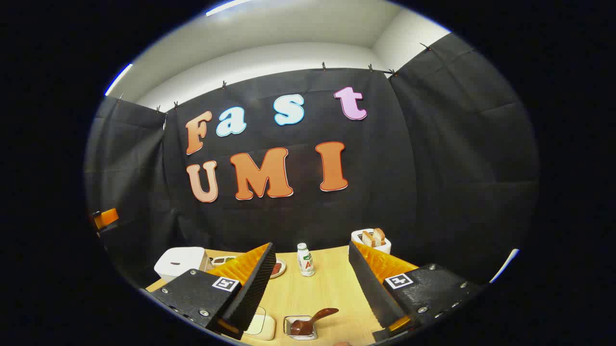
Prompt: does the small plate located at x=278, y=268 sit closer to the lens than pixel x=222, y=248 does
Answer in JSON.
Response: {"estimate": true}

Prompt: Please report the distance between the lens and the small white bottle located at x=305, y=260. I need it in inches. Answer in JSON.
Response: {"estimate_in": 20.2}

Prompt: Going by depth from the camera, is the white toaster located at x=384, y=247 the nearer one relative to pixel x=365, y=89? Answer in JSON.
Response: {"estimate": true}

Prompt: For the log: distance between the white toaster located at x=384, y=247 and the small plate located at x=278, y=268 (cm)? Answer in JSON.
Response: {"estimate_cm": 48.2}

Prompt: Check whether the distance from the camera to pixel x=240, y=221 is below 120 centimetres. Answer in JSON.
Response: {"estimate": true}

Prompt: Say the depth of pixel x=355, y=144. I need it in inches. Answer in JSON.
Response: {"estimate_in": 33.1}

